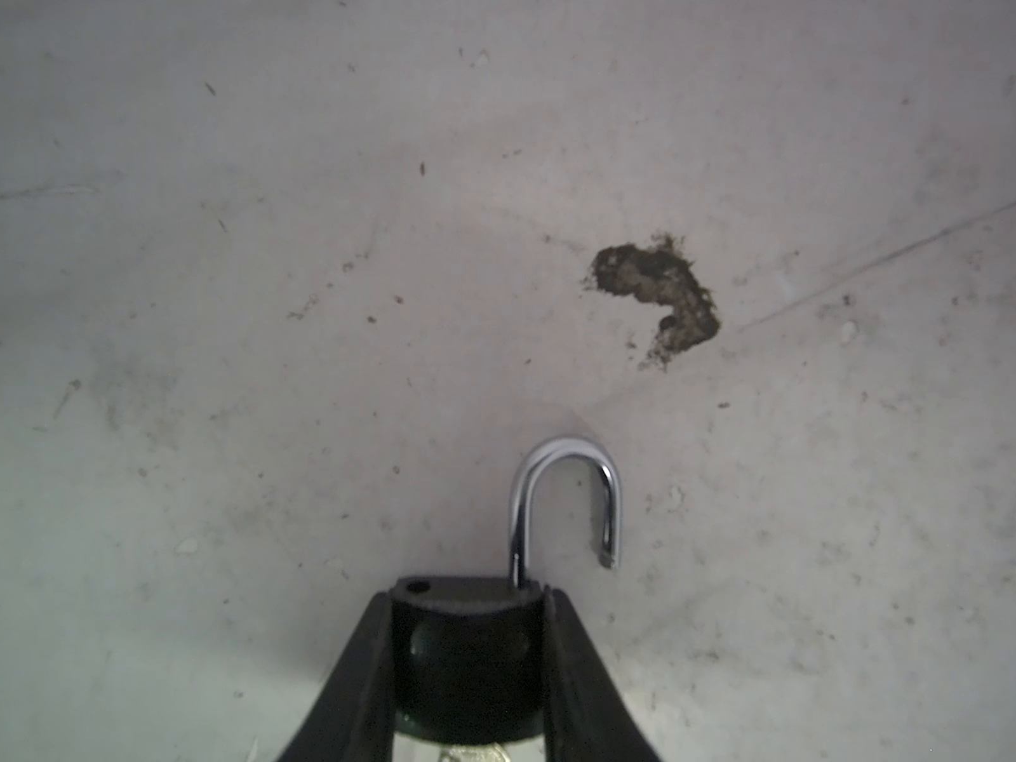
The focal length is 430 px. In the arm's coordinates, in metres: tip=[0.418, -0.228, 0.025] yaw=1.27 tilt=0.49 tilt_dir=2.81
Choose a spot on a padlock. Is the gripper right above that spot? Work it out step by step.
Padlock: at (467, 658)
Going straight down, the gripper lands at: (467, 623)
Offset right in the image ≈ 0.001 m
Offset up in the image ≈ -0.002 m
Image right, in the arm's axes = (cos(yaw), sin(yaw)) = (cos(1.27), sin(1.27)) = (0.296, 0.955)
Image up, in the arm's axes = (-sin(yaw), cos(yaw)) = (-0.955, 0.296)
Move = offset right * image right + offset up * image up = 0.001 * (0.296, 0.955) + (-0.002) * (-0.955, 0.296) = (0.002, 0.000) m
Target = tip + move = (0.418, -0.228) + (0.002, 0.000) = (0.420, -0.228) m
Distance to move = sqrt(0.002^2 + 0.000^2) = 0.002 m
Lined up (within 0.02 m)? 0.002 < 0.02, so yes
